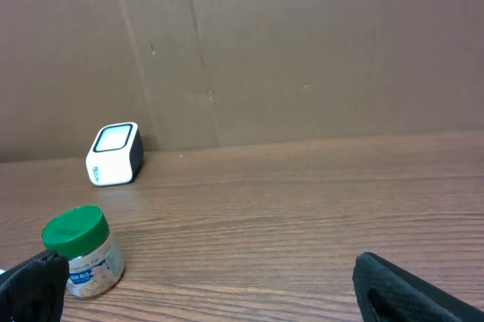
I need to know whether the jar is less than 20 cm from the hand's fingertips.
No
